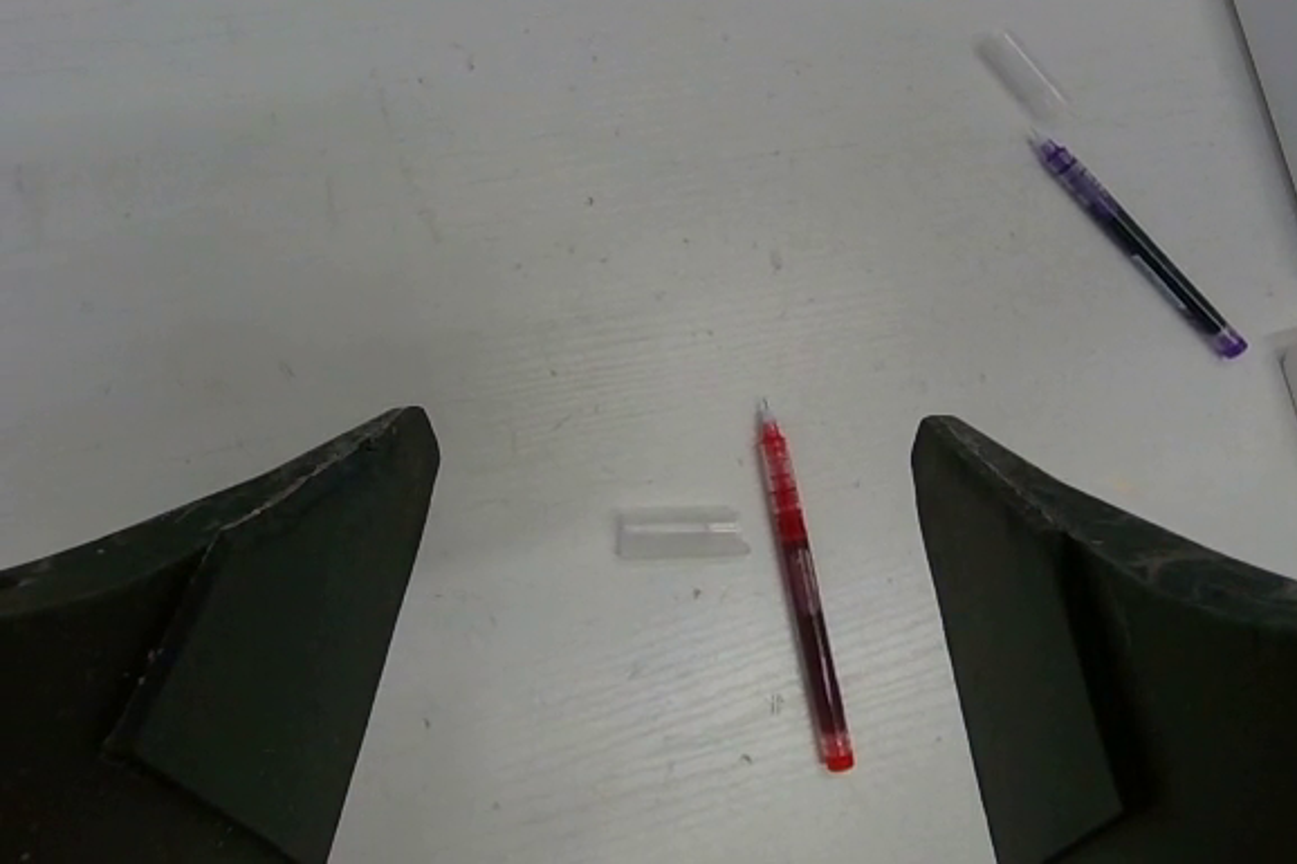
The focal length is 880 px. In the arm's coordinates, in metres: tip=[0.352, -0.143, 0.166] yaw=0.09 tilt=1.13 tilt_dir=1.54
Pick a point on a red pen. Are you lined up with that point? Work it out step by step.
Red pen: pixel (835, 750)
Where the gripper would land if lowered vertically: (573, 486)
Error right in the picture ≈ 0.088 m
Error up in the picture ≈ -0.084 m
Picture right, in the arm's axes = (cos(yaw), sin(yaw)) = (cos(0.09), sin(0.09)) = (0.996, 0.090)
Picture up, in the arm's axes = (-sin(yaw), cos(yaw)) = (-0.090, 0.996)
Move = error right × picture right + error up × picture up = 0.088 × (0.996, 0.090) + (-0.084) × (-0.090, 0.996) = (0.095, -0.076) m
Goal = tip + move = (0.352, -0.143) + (0.095, -0.076) = (0.447, -0.219) m
Distance to move = √(0.095² + (-0.076)²) = 0.122 m
Lined up (within 0.02 m)? 0.122 ≥ 0.02, so no
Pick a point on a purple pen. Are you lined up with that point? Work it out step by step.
Purple pen: pixel (1060, 162)
Where the gripper would land if lowered vertically: (573, 486)
Error right in the picture ≈ 0.185 m
Error up in the picture ≈ 0.129 m
Picture right, in the arm's axes = (cos(yaw), sin(yaw)) = (cos(0.09), sin(0.09)) = (0.996, 0.090)
Picture up, in the arm's axes = (-sin(yaw), cos(yaw)) = (-0.090, 0.996)
Move = error right × picture right + error up × picture up = 0.185 × (0.996, 0.090) + 0.129 × (-0.090, 0.996) = (0.173, 0.145) m
Goal = tip + move = (0.352, -0.143) + (0.173, 0.145) = (0.525, 0.002) m
Distance to move = √(0.173² + 0.145²) = 0.226 m
Lined up (within 0.02 m)? 0.226 ≥ 0.02, so no
